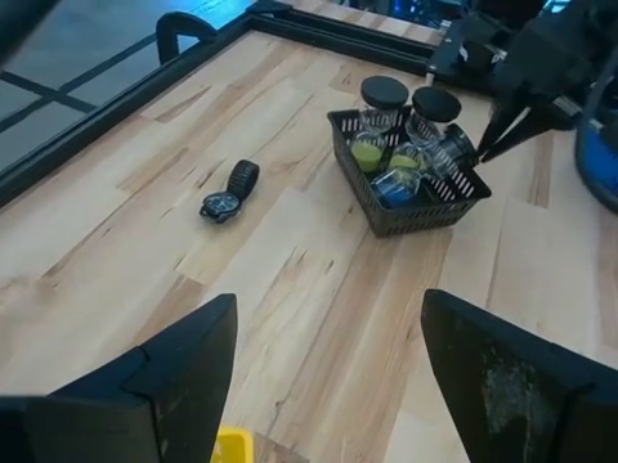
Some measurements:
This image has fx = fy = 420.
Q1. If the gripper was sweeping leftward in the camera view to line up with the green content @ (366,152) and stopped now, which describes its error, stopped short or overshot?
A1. overshot

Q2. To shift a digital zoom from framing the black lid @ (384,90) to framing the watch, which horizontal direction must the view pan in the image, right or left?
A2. left

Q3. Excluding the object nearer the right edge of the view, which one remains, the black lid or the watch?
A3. the watch

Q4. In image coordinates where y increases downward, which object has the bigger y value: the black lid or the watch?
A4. the watch

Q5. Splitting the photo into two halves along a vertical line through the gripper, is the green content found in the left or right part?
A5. right

